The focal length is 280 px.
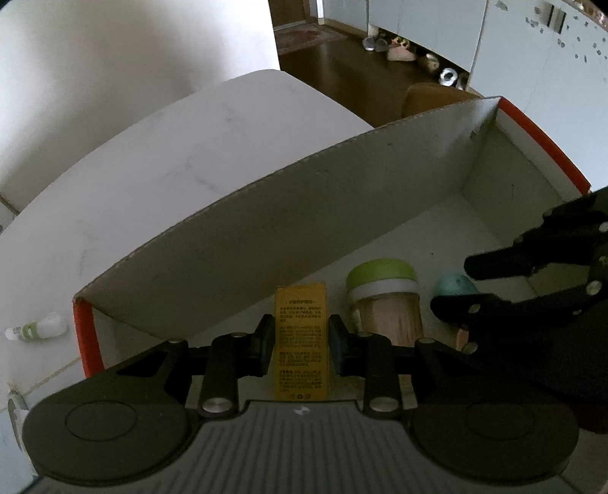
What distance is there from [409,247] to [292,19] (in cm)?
276.4

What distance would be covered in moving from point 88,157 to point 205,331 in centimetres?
32.9

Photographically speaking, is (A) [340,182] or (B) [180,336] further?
(B) [180,336]

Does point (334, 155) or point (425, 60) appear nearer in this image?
point (334, 155)

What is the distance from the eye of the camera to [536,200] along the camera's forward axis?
0.464 ft

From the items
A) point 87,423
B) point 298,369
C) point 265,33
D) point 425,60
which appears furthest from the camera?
point 425,60

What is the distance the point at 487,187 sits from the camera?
0.608ft

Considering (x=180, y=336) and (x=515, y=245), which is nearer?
(x=515, y=245)

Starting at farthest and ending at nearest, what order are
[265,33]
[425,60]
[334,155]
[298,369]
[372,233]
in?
[425,60], [265,33], [372,233], [298,369], [334,155]

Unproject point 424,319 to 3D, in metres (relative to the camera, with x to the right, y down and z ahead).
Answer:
(0.082, 0.042, 0.175)

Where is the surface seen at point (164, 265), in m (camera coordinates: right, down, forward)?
(-0.061, 0.004, 0.117)

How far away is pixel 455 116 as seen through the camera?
13.5 cm

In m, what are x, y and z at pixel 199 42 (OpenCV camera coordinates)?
(-0.346, -0.722, 0.722)

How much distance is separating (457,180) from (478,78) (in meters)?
1.68

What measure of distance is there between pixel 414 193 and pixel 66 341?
1.086 ft

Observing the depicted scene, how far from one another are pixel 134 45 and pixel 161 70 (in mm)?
147

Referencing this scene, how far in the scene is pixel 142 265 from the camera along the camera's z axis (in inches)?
4.29

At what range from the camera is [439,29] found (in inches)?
46.36

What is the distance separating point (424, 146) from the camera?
14.6 cm

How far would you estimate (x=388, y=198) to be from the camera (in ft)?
0.56

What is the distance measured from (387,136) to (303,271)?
10.2 cm

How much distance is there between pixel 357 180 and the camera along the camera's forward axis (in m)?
0.14

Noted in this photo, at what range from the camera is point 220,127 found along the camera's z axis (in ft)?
0.97
